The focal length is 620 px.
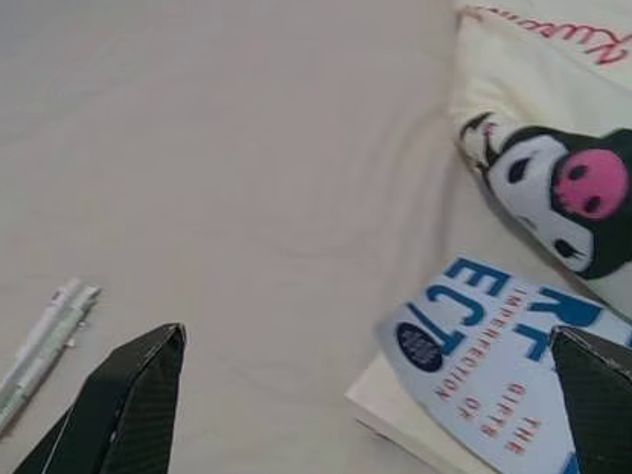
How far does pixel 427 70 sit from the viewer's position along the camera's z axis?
60.7 centimetres

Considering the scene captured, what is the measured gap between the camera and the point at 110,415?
7.7cm

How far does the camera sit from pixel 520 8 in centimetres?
54.4

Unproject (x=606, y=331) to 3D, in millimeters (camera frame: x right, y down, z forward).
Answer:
(173, 56, 364)

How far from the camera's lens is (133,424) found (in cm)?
8.0

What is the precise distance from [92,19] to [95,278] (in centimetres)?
49.6

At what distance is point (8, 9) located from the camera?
3.149 ft

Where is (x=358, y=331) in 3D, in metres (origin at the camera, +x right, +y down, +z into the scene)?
(0.030, 0.066, 0.430)

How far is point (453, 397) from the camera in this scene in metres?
0.338

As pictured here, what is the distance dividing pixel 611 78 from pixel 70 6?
771 mm

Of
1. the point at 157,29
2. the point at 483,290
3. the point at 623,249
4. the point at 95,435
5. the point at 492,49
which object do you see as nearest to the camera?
the point at 95,435

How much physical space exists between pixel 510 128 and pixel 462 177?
0.085m

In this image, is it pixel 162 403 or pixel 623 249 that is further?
pixel 623 249

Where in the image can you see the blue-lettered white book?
(549, 384)

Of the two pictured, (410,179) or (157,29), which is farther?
(157,29)

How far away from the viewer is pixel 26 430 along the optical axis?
1.471ft

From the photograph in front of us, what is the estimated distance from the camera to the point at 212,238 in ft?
1.750

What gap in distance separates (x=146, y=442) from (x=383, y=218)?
420 millimetres
